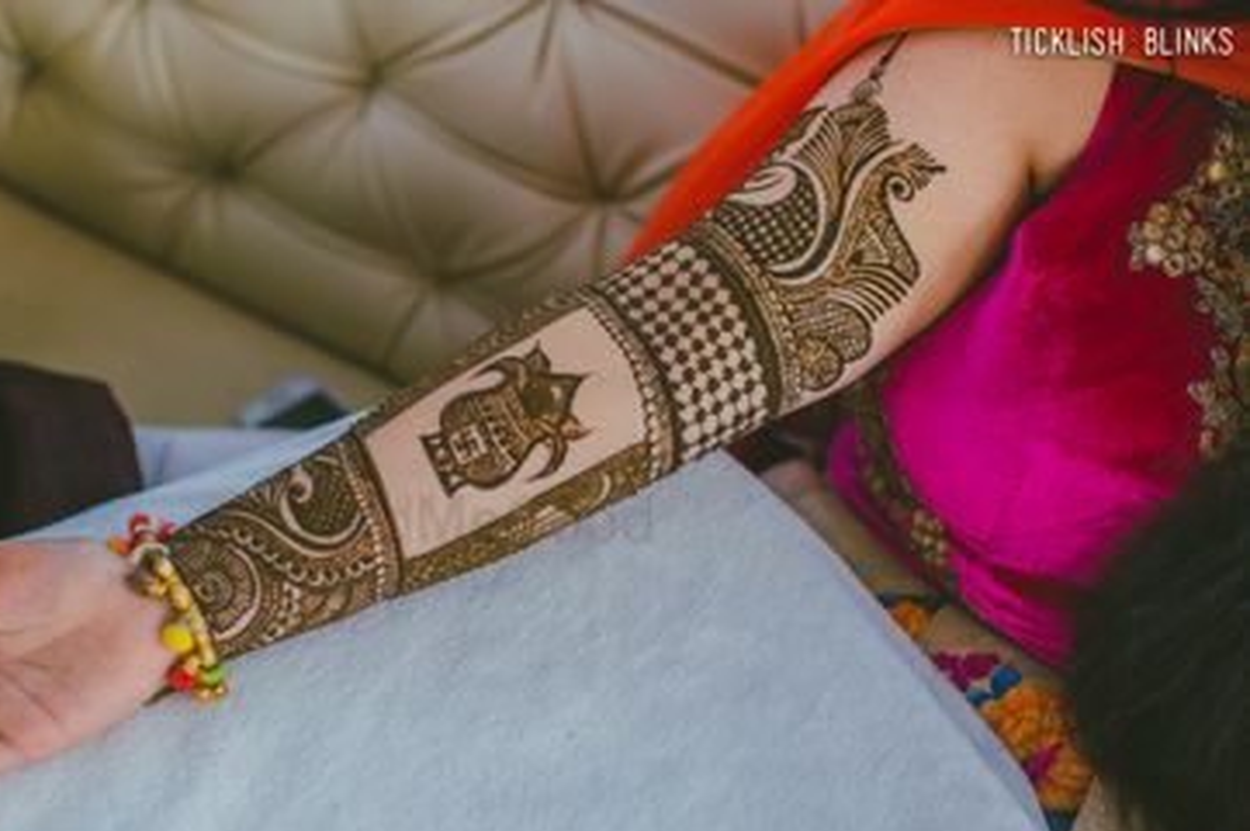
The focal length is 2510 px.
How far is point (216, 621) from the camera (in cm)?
94.3
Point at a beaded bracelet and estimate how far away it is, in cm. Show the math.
Pixel: (181, 604)
Edges: (133, 517), (212, 701)
Apparent size = sqrt((212 - 133)^2 + (701 - 517)^2) = 200 px
True size ≈ 7.5 cm
Distance from the camera = focal length * true size / apparent size = 2510 * 7.5 / 200 = 94.1 cm
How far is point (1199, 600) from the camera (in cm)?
96.3
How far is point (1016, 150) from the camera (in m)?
0.98
